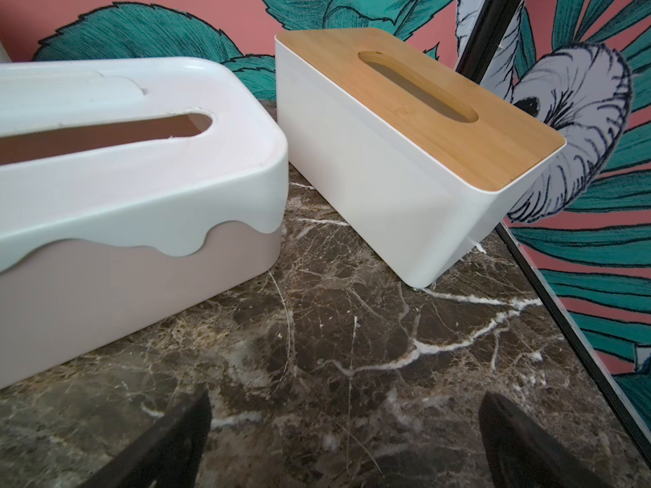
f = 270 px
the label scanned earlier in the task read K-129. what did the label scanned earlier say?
it said K-129.
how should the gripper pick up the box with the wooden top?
grip it gently by the white sides rather than the top, since the lid might come off.
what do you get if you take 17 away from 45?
you get 28.
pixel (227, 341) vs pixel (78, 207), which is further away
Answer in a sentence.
The more distant is pixel (227, 341).
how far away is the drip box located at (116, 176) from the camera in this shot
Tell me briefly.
About 4.8 inches from the camera.
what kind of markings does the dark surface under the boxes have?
it has pale, marble-like veins running through the dark brown.
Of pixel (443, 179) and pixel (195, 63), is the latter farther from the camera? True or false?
True
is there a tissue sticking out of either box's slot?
no, nothing is sticking out of either slot.
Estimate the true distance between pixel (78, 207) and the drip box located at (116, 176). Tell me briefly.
roughly 0.8 inches
